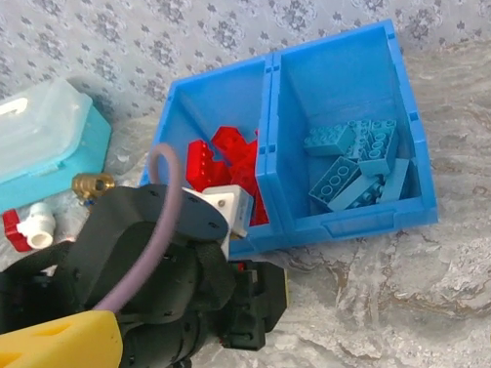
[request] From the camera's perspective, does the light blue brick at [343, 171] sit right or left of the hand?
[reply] Right
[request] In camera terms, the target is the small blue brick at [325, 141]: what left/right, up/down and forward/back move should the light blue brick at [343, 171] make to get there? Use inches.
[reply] Left by 0.8 inches, up by 1.5 inches and forward by 0.5 inches
